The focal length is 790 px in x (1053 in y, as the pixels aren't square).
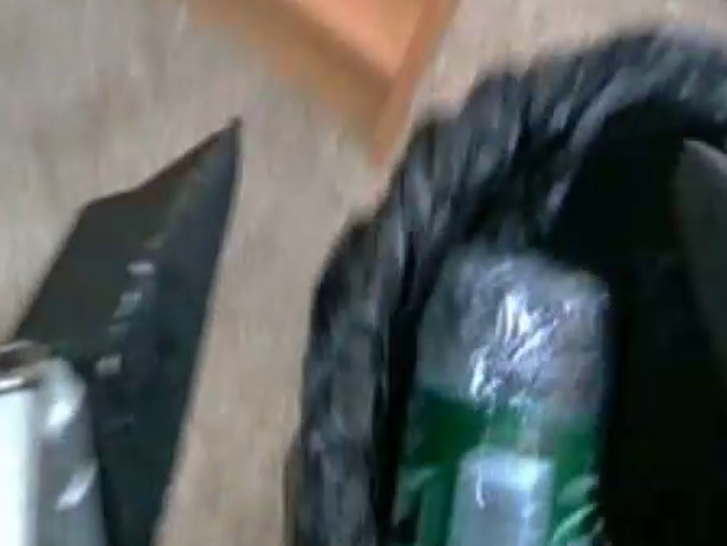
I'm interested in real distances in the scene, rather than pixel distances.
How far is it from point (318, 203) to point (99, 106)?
147mm

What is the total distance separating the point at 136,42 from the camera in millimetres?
535

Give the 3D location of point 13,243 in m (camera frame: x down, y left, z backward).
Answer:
(-0.013, 0.198, -0.456)

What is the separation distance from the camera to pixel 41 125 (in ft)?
1.608

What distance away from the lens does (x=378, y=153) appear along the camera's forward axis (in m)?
0.547

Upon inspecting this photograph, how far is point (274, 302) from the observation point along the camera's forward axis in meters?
0.489

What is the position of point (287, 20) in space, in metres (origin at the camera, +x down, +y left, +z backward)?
(-0.127, 0.051, -0.525)

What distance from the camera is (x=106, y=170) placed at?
1.608 feet

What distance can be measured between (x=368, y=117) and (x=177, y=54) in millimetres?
135

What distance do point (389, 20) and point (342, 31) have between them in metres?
0.033

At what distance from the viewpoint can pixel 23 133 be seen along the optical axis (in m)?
0.485

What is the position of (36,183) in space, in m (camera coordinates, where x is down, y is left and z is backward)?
(-0.040, 0.193, -0.474)

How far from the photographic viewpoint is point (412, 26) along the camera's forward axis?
0.517 meters

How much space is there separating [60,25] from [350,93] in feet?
0.639

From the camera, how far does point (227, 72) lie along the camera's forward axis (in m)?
0.546

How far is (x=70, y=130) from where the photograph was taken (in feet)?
1.625

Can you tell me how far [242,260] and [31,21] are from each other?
0.611 ft
